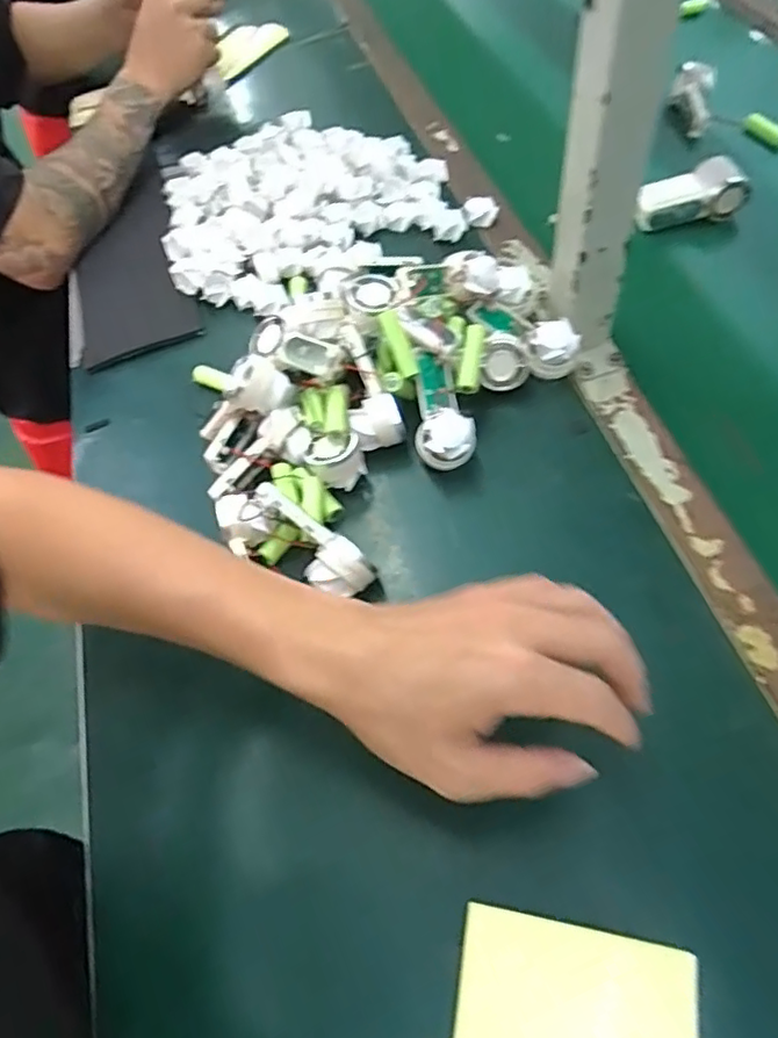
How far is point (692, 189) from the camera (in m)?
0.576
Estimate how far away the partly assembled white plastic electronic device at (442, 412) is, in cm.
48.0
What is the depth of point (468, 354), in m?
0.468
